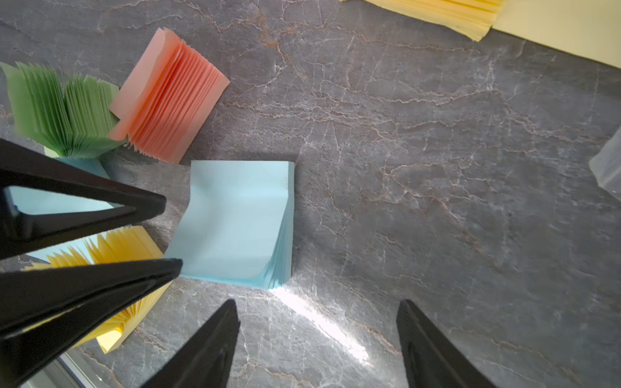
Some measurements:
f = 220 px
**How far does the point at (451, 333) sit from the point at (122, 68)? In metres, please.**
Around 0.334m, point to point.

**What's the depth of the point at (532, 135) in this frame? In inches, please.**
It's about 5.1in away.

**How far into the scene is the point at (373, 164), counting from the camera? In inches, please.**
I'd estimate 5.9in.

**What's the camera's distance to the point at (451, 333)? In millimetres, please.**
130mm, roughly.

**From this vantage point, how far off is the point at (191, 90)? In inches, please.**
Maybe 6.2in.

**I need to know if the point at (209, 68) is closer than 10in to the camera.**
Yes

